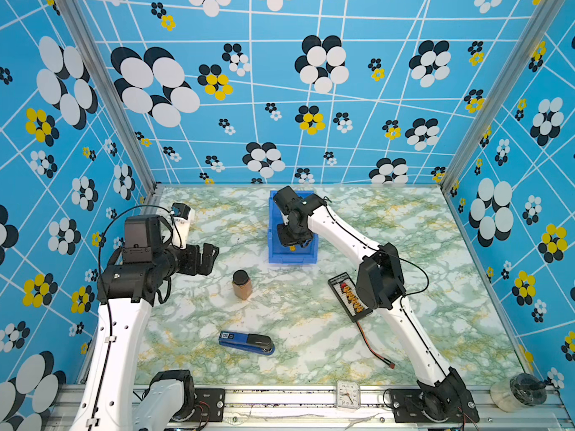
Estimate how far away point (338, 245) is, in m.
0.701
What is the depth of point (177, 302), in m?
0.928
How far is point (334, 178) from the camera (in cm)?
124.8
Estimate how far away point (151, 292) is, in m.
0.492
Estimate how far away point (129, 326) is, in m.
0.441
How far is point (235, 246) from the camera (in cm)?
105.1
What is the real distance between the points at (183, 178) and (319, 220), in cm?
73.1
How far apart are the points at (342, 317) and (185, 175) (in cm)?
79.6
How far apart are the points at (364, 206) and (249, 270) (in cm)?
49.5
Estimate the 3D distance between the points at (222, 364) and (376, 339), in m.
0.423
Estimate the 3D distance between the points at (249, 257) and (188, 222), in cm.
40.9
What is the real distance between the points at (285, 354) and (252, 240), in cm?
38.7
